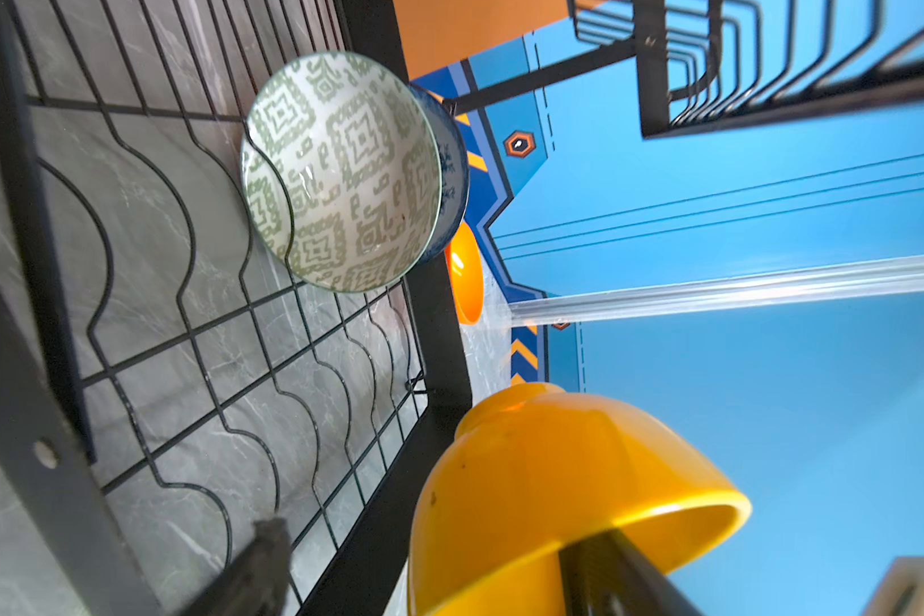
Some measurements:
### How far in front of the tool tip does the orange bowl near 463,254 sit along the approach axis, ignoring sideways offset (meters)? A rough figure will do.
Around 0.40 meters to go.

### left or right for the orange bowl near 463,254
For the orange bowl near 463,254, it's right.

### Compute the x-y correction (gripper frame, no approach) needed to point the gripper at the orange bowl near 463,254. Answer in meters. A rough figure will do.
Move the gripper 0.03 meters right and 0.05 meters down.

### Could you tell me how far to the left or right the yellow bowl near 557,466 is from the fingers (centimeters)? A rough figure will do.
3 centimeters right, approximately.

